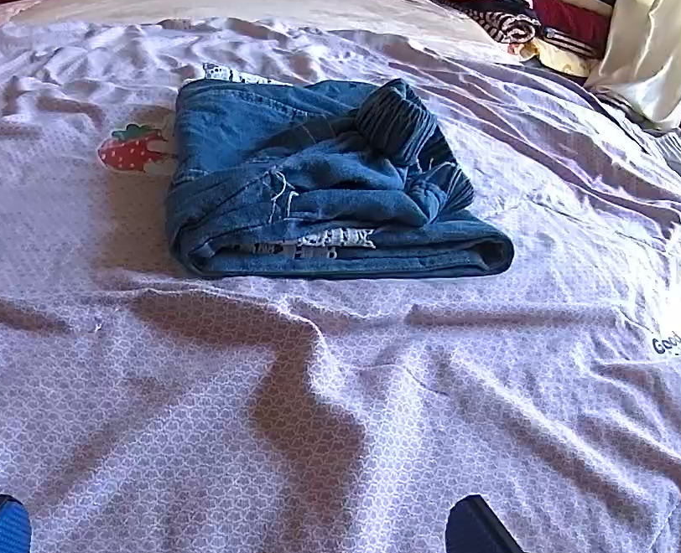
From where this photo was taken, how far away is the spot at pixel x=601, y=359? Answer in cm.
26.0 cm
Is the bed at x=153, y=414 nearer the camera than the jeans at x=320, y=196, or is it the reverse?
The bed
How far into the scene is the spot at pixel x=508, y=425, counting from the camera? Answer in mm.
213 mm
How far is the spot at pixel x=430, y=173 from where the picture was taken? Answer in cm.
28.9 cm
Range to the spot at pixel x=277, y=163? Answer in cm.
23.2 cm
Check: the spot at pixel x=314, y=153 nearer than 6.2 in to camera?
No
